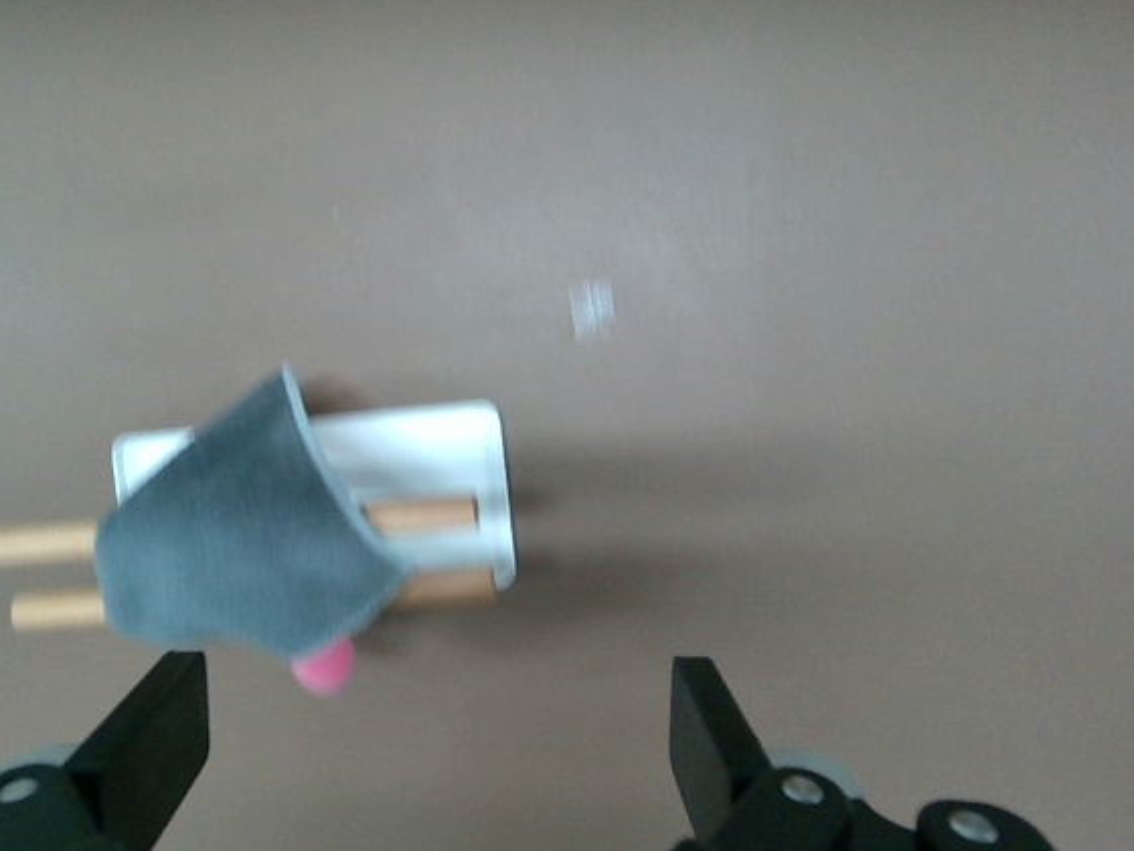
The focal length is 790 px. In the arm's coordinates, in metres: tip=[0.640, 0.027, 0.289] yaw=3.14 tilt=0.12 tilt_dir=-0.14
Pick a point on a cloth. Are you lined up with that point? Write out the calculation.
Cloth: at (246, 546)
Spot straight below the gripper: (536, 442)
Gap right in the picture ≈ -0.117 m
Gap up in the picture ≈ -0.023 m
Picture right, in the arm's axes = (cos(yaw), sin(yaw)) = (cos(3.14), sin(3.14)) = (-1.000, 0.002)
Picture up, in the arm's axes = (-sin(yaw), cos(yaw)) = (-0.002, -1.000)
Move = gap right × picture right + gap up × picture up = -0.117 × (-1.000, 0.002) + (-0.023) × (-0.002, -1.000) = (0.117, 0.023) m
Target = tip + move = (0.640, 0.027) + (0.117, 0.023) = (0.757, 0.050) m
Distance to move = √(0.117² + 0.023²) = 0.119 m
Lined up (within 0.02 m)? 0.119 ≥ 0.02, so no
